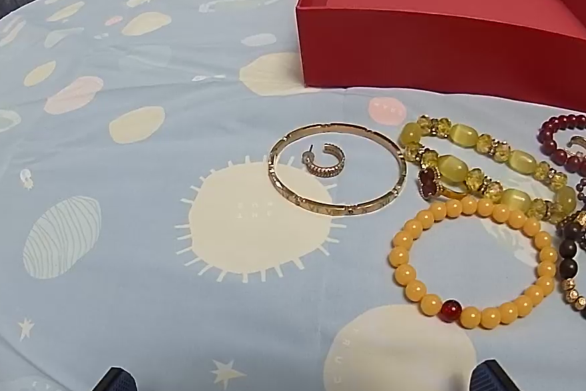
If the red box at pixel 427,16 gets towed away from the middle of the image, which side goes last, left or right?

left

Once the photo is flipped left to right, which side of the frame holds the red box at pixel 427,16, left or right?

left

